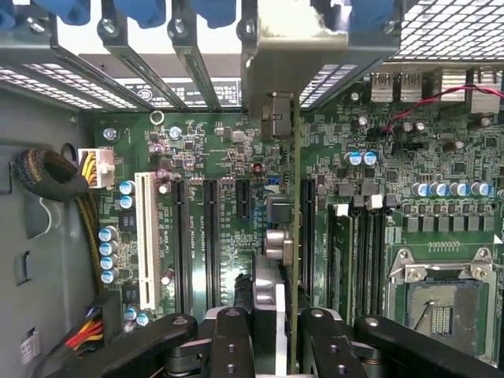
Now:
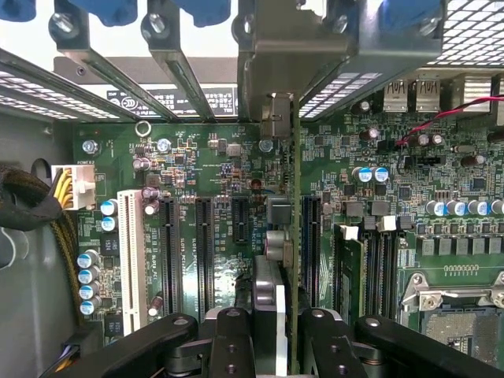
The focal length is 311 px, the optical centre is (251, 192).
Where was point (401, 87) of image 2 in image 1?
[387, 79]
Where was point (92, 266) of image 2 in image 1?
[111, 240]
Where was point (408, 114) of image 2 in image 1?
[394, 104]
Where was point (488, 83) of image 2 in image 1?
[463, 76]
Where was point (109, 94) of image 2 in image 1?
[126, 87]
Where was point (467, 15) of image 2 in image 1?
[430, 17]
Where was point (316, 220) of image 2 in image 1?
[311, 199]
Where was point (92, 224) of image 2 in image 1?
[111, 203]
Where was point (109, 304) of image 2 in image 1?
[126, 275]
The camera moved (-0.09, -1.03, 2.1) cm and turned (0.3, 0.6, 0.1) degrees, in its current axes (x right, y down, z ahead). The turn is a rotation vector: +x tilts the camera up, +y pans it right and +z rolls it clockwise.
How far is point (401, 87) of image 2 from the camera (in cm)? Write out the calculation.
In image 1: (387, 79)
Lens distortion: small
With the camera's turn undone = (387, 79) rotated by (-0.3, -0.6, -0.1) degrees = (383, 81)
Shift in x = 383 − 401 = -18 px
Pixels from centre = 383 − 251 = 132 px
Depth = (focal length × move right − pixels from centre × move ahead) ÷ shift = (311 × (-0.09) − 132 × 2.1) ÷ (-18) = (-27.99 − 277.2) ÷ (-18) = -305.19 ÷ (-18) = 17.0 cm
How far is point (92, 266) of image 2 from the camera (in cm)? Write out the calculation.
In image 1: (111, 240)
Lens distortion: small
With the camera's turn undone = (111, 240) rotated by (-0.3, -0.6, -0.1) degrees = (107, 242)
Shift in y = 242 − 266 = -24 px
Pixels from centre = 242 − 192 = 50 px
Depth = (focal length × move down − pixels from centre × move ahead) ÷ shift = (311 × (-1.03) − 50 × 2.1) ÷ (-24) = (-320.33 − 105) ÷ (-24) = -425.33 ÷ (-24) = 17.7 cm
